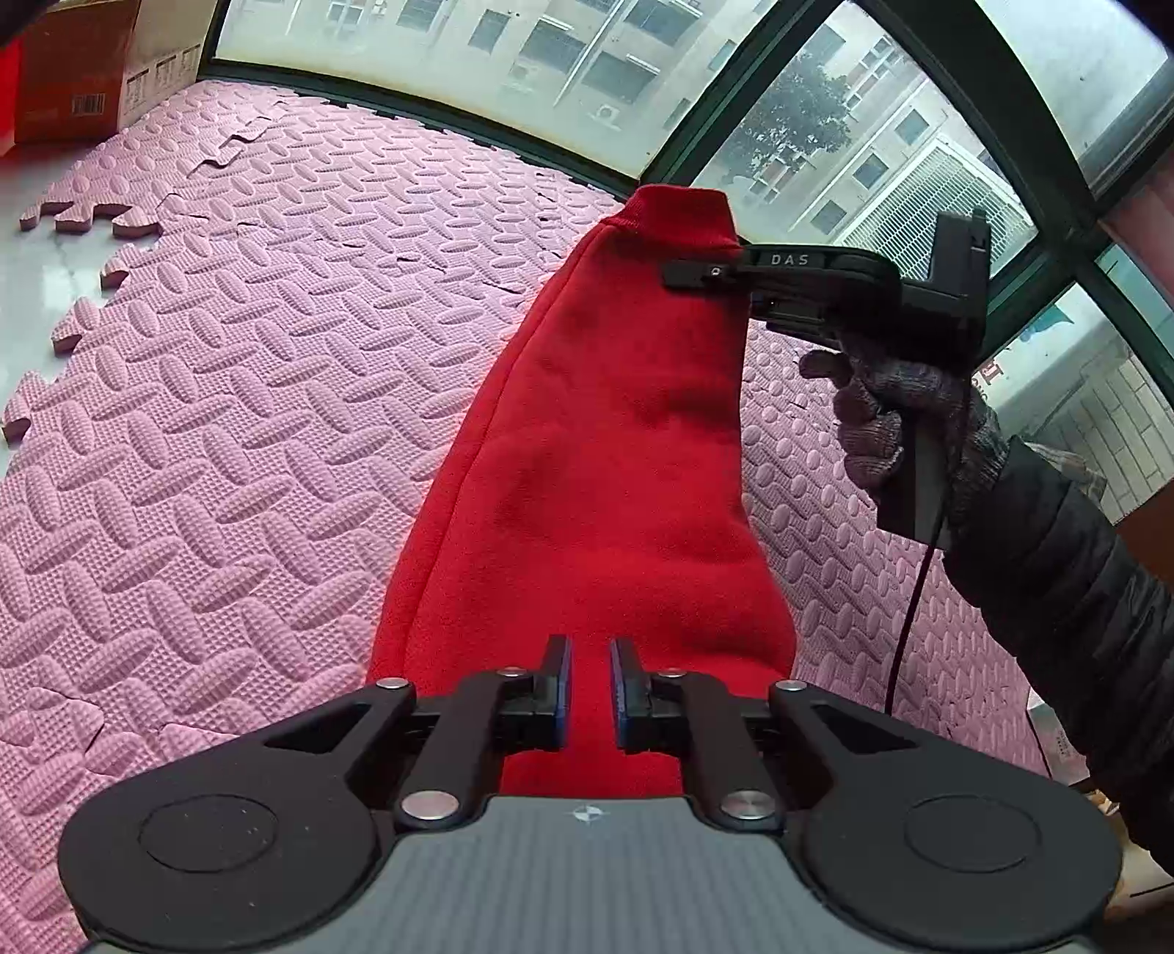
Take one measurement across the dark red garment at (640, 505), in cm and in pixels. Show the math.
Physical size ≈ 15.1 cm
Edges: (465, 418), (767, 568)
Size in pixels = √((767 - 465)² + (568 - 418)²) = 337 px
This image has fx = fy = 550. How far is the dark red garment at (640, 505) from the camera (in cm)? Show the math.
Depth = focal length · physical size / size in pixels = 550 · 15.1 / 337 = 24.6 cm
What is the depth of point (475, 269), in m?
0.334
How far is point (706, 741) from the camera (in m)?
0.077
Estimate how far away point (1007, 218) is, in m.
0.594
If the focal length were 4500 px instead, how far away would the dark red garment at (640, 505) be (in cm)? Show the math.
Depth = focal length · physical size / size in pixels = 4500 · 15.1 / 337 = 201.6 cm
